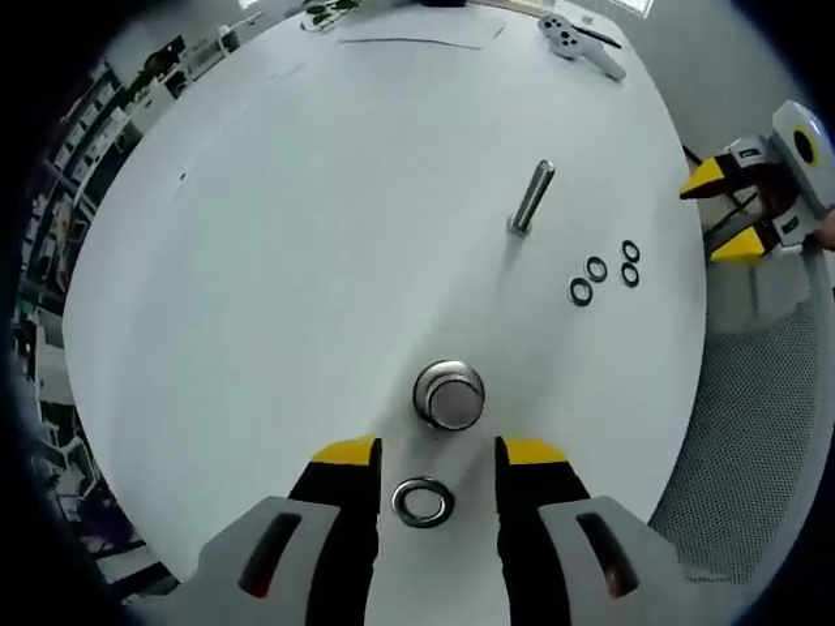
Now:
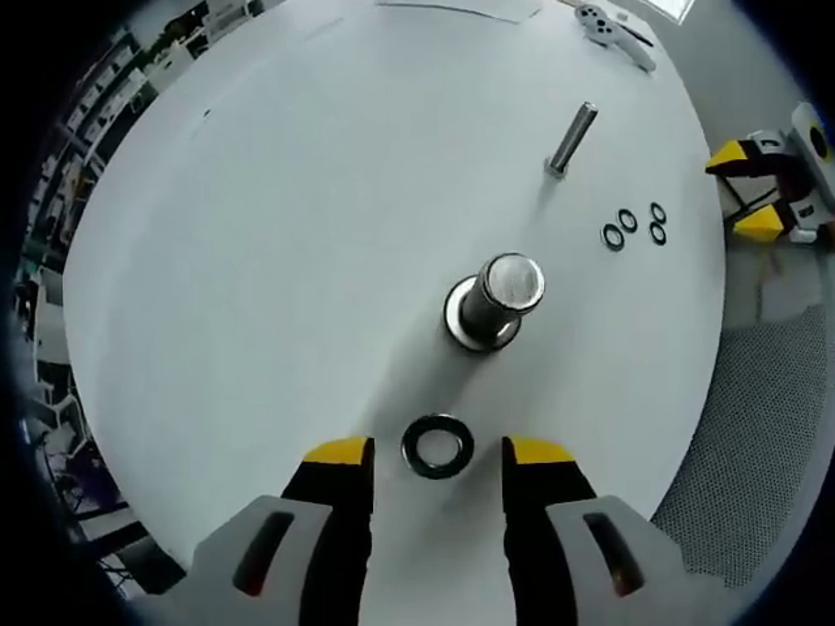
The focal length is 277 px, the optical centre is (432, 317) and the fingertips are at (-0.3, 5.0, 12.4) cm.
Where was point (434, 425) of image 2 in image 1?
[419, 487]
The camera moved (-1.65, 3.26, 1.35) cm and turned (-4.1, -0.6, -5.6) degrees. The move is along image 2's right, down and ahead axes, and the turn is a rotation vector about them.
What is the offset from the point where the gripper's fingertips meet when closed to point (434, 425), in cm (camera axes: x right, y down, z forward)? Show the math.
In image 1: (419, 487)
Lens distortion: too large to triangulate
Estimated depth ≈ 13.2 cm
Right of the camera ≈ 0.1 cm
Down from the camera ≈ 5.5 cm
Offset = (right, down, depth) - fingertips = (0.1, 5.5, 13.2) - (-0.3, 5.0, 12.4) = (0.4, 0.5, 0.8) cm
Between the fingers? maybe
